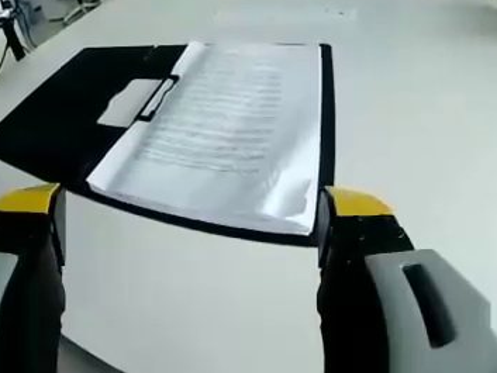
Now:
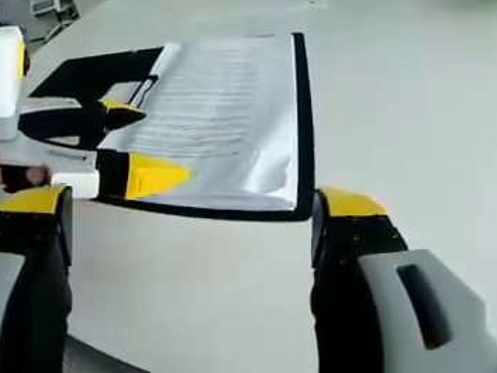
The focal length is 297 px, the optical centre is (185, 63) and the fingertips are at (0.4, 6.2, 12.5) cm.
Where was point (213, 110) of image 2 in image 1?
[235, 120]
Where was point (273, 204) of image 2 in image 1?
[290, 228]
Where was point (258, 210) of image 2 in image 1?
[274, 232]
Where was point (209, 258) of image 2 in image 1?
[219, 275]
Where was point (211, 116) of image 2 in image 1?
[233, 126]
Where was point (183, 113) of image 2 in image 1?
[203, 120]
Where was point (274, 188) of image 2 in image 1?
[293, 213]
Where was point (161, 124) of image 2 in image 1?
[179, 130]
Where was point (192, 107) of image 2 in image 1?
[213, 115]
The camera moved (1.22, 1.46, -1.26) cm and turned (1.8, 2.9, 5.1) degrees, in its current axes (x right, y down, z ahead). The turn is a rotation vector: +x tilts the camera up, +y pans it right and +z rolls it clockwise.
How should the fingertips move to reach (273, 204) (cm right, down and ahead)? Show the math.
Match in image 1: (290, 228)
Lens distortion: too large to triangulate
Estimated depth ≈ 20.7 cm
Right of the camera ≈ 6.9 cm
Down from the camera ≈ 11.1 cm
Offset = (right, down, depth) - fingertips = (6.9, 11.1, 20.7) - (0.4, 6.2, 12.5) = (6.5, 4.9, 8.2) cm
Between the fingers? no
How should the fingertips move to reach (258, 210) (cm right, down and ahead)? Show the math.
Match in image 1: (274, 232)
Lens distortion: too large to triangulate
Estimated depth ≈ 21.3 cm
Right of the camera ≈ 5.8 cm
Down from the camera ≈ 11.8 cm
Offset = (right, down, depth) - fingertips = (5.8, 11.8, 21.3) - (0.4, 6.2, 12.5) = (5.4, 5.6, 8.8) cm
Between the fingers? no
